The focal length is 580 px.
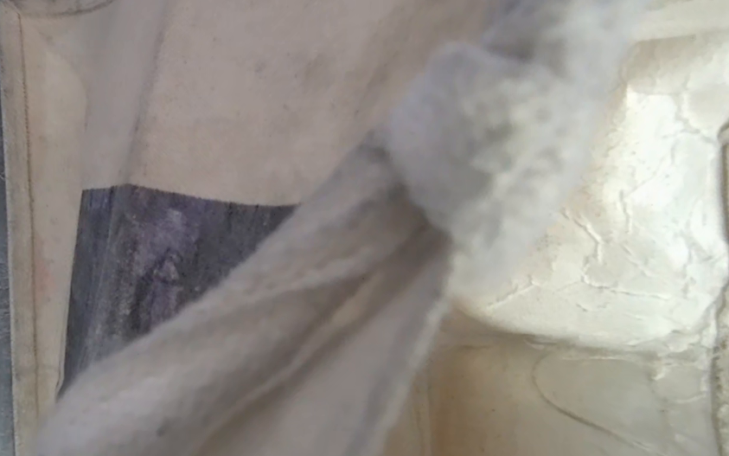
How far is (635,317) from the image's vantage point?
11.59 inches

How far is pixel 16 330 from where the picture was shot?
0.858ft

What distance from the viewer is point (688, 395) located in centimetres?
31.2

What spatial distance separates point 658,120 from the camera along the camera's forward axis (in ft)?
0.752

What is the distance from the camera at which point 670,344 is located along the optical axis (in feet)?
1.005

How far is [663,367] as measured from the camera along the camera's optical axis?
12.32 inches

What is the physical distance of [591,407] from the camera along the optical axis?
0.311 m

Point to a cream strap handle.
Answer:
(258, 356)

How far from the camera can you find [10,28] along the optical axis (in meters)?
0.257

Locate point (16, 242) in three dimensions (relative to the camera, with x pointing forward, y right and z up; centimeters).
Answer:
(26.1, -17.4, -0.7)
